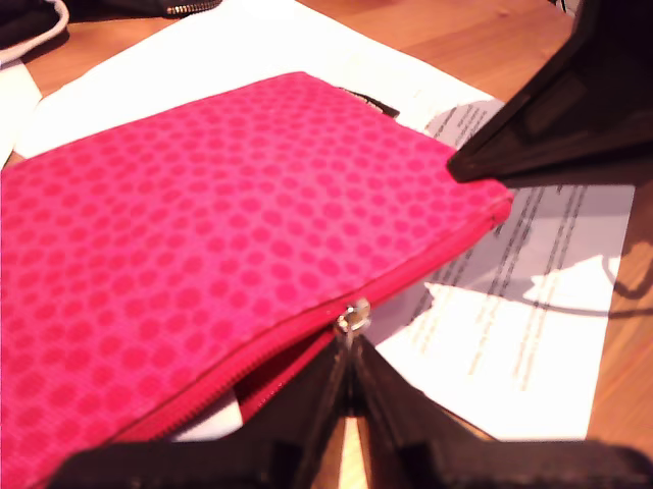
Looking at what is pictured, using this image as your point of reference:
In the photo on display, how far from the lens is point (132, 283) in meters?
0.138

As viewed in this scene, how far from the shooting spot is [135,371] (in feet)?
0.403

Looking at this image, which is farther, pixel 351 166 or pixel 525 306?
pixel 525 306

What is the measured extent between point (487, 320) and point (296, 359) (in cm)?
10.6

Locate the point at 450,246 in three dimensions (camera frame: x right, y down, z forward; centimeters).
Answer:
(4.0, -0.1, 15.7)

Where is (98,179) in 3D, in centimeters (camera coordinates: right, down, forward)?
(-8.3, -2.5, 16.3)

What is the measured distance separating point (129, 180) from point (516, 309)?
17.5cm

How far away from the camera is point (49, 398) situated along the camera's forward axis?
0.389ft

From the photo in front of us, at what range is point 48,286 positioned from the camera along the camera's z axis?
138mm

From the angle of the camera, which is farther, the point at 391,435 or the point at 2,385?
the point at 2,385

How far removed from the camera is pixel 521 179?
6.62 inches

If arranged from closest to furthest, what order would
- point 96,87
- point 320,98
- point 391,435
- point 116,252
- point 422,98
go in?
point 391,435 → point 116,252 → point 320,98 → point 96,87 → point 422,98

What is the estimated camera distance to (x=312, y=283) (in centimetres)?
14.0

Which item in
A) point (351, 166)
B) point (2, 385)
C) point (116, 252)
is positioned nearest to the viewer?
point (2, 385)

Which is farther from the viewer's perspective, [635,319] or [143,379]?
[635,319]

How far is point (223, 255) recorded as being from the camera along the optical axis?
0.476 feet

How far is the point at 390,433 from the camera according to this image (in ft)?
0.268

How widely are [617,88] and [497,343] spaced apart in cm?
11.1

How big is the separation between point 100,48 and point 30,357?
8.55 inches

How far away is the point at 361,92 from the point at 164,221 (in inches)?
7.14

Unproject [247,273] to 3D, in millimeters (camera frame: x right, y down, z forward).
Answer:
(-26, 7, 141)

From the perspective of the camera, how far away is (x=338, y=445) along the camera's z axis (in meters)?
0.109

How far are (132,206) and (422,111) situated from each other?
196 millimetres
